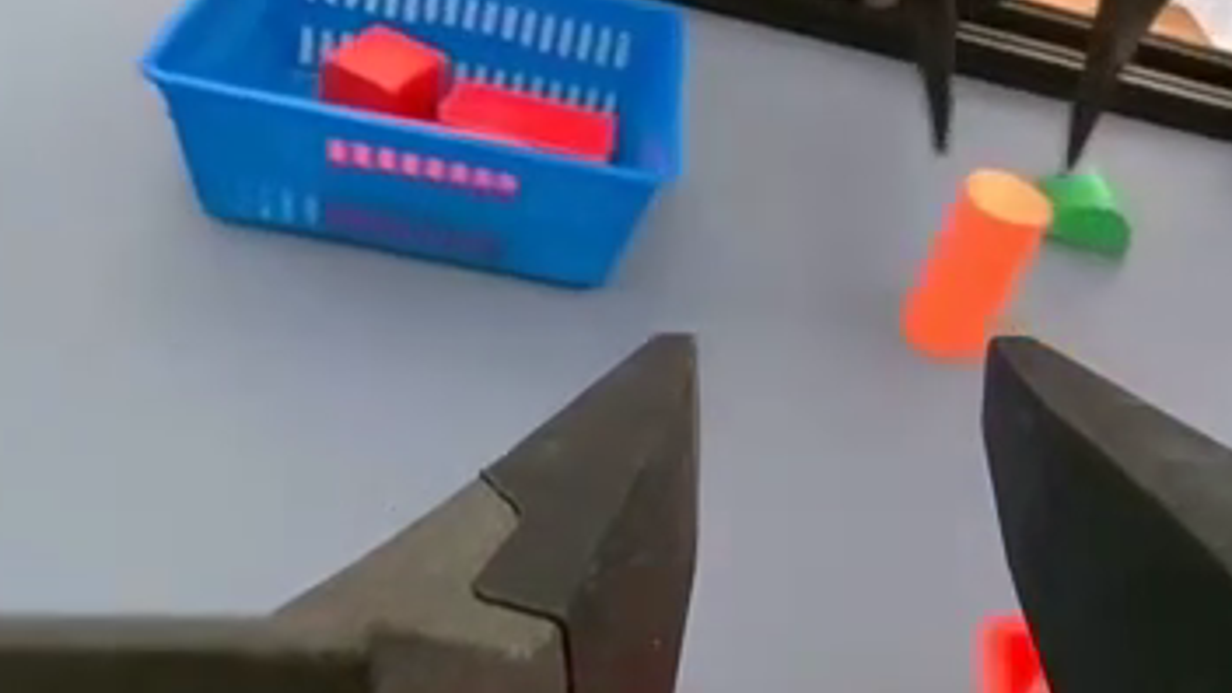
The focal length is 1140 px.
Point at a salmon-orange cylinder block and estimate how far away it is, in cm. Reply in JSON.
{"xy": [999, 211], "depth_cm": 36.3}
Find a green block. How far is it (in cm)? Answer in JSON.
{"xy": [1093, 229], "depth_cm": 47.1}
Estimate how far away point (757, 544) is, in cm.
31.4
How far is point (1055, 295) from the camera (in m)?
0.445
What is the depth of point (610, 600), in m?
0.067
